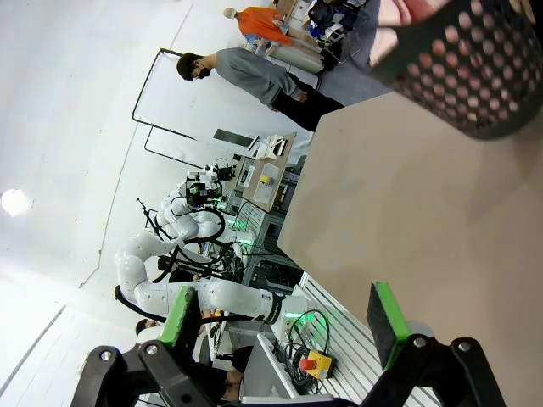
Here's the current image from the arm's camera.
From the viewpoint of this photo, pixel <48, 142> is 3.31 m away.
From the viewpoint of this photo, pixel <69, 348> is 2.60 m away.
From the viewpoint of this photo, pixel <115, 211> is 3.82 m away.
